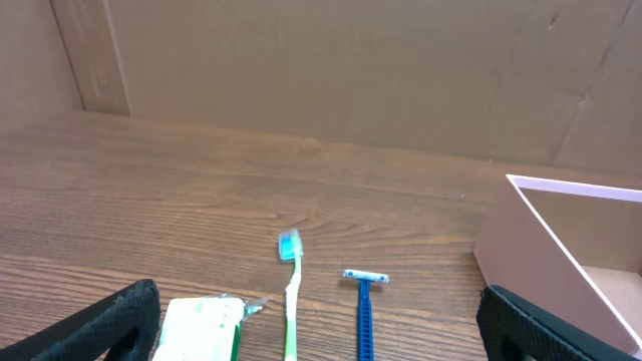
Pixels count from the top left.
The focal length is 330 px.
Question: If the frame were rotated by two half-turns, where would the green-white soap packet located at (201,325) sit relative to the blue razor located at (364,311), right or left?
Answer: left

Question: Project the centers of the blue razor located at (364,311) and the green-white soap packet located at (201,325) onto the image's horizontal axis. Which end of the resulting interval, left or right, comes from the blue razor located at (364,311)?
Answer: right

